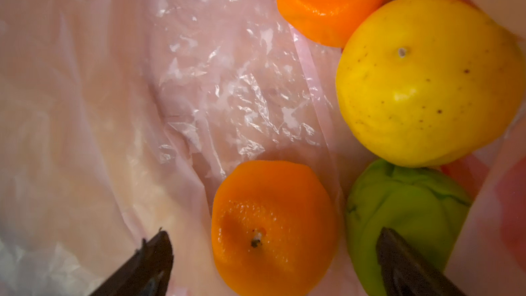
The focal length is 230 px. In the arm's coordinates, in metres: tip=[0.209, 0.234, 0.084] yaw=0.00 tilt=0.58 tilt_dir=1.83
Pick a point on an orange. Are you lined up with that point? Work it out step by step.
Orange: pixel (272, 232)
Going straight down, the gripper lands at: (286, 223)
Offset right in the picture ≈ -0.007 m
Offset up in the picture ≈ -0.005 m
Picture right, in the arm's axes = (cos(yaw), sin(yaw)) = (cos(0.00), sin(0.00)) = (1.000, 0.000)
Picture up, in the arm's axes = (-sin(yaw), cos(yaw)) = (0.000, 1.000)
Move = offset right × picture right + offset up × picture up = -0.007 × (1.000, 0.000) + (-0.005) × (0.000, 1.000) = (-0.007, -0.005) m
Target = tip + move = (0.209, 0.234) + (-0.007, -0.005) = (0.202, 0.229) m
Length of the move = √((-0.007)² + (-0.005)²) = 0.009 m
Lined up (within 0.02 m)? 0.009 < 0.02, so yes
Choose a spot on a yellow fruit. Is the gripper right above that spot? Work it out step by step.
Yellow fruit: pixel (428, 77)
Going straight down, the gripper lands at: (286, 223)
Offset right in the picture ≈ 0.060 m
Offset up in the picture ≈ 0.063 m
Picture right, in the arm's axes = (cos(yaw), sin(yaw)) = (cos(0.00), sin(0.00)) = (1.000, 0.000)
Picture up, in the arm's axes = (-sin(yaw), cos(yaw)) = (0.000, 1.000)
Move = offset right × picture right + offset up × picture up = 0.060 × (1.000, 0.000) + 0.063 × (0.000, 1.000) = (0.060, 0.063) m
Target = tip + move = (0.209, 0.234) + (0.060, 0.063) = (0.269, 0.297) m
Length of the move = √(0.060² + 0.063²) = 0.087 m
Lined up (within 0.02 m)? 0.087 ≥ 0.02, so no
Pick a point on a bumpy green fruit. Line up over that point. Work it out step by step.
Bumpy green fruit: pixel (412, 203)
Going straight down, the gripper lands at: (286, 223)
Offset right in the picture ≈ 0.059 m
Offset up in the picture ≈ 0.013 m
Picture right, in the arm's axes = (cos(yaw), sin(yaw)) = (cos(0.00), sin(0.00)) = (1.000, 0.000)
Picture up, in the arm's axes = (-sin(yaw), cos(yaw)) = (0.000, 1.000)
Move = offset right × picture right + offset up × picture up = 0.059 × (1.000, 0.000) + 0.013 × (0.000, 1.000) = (0.059, 0.013) m
Target = tip + move = (0.209, 0.234) + (0.059, 0.013) = (0.268, 0.247) m
Length of the move = √(0.059² + 0.013²) = 0.060 m
Lined up before the move (within 0.02 m)? 0.060 ≥ 0.02, so no
